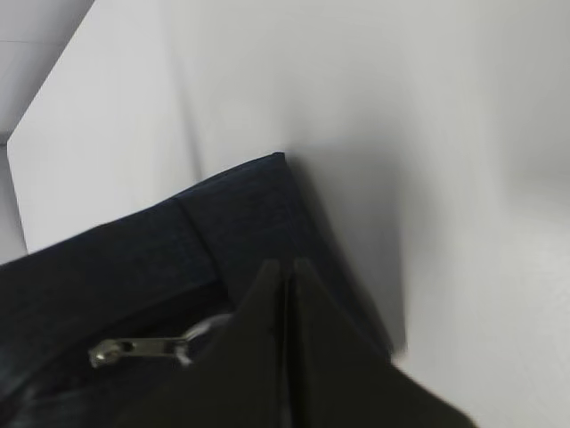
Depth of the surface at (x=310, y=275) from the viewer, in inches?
Around 4.2 in.
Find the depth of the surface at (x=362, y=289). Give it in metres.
Its depth is about 0.234 m.
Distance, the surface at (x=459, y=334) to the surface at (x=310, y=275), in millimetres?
It's about 123 mm.
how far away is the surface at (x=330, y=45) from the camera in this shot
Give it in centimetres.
21.8 cm from the camera.
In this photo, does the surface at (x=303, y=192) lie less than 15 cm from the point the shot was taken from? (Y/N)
N
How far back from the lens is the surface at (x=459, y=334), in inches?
It's about 7.8 in away.
